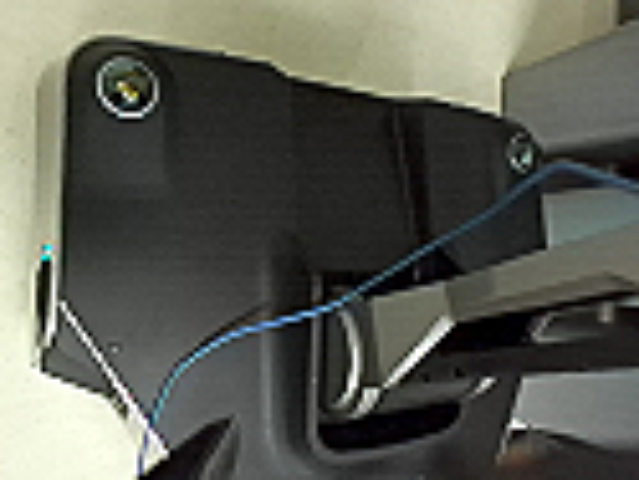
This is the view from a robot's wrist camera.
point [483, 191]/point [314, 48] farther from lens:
Point [314, 48]
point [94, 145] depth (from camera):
40.1 cm
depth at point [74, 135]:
39.4 cm
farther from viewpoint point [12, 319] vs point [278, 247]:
Point [12, 319]
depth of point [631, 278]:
25.5 cm
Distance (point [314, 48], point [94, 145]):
54.8 cm
